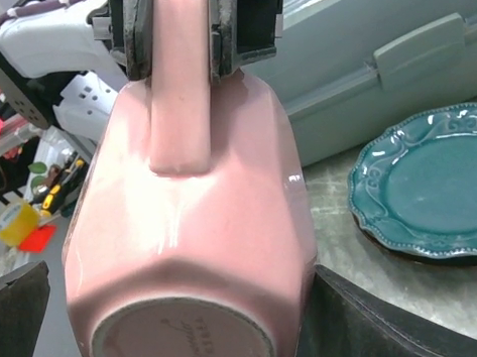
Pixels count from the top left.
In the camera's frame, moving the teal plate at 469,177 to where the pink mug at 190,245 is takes 11.2 in to the left, 1.9 in down and 13.6 in back.
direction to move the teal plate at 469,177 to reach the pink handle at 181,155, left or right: left
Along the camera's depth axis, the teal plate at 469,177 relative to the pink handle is farther.
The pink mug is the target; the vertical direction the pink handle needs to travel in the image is down.
